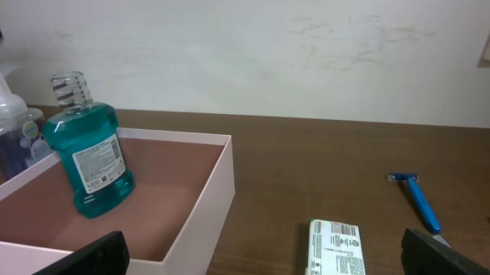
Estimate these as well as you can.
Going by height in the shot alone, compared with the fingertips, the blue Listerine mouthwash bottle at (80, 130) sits higher.
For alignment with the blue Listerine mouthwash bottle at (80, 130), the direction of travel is left.
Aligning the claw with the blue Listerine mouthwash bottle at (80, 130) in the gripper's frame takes 20.0 centimeters to the left and 3.8 centimeters down.
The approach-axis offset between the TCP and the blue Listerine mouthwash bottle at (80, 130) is 20.9 centimeters.
